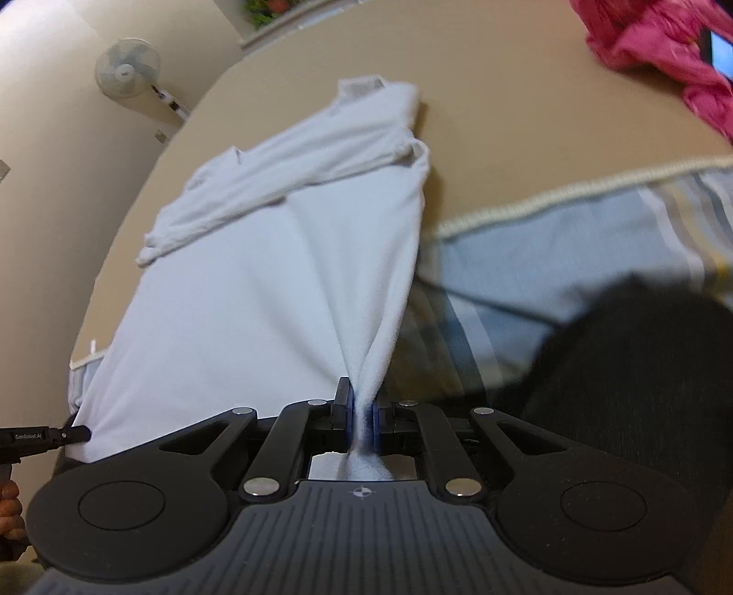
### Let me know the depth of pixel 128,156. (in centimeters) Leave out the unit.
154

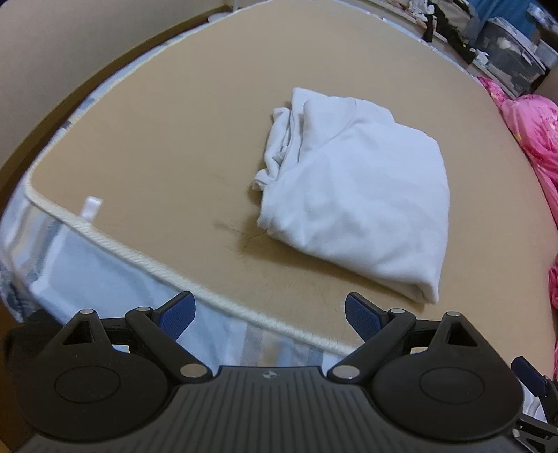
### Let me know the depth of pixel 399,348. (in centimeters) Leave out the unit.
8

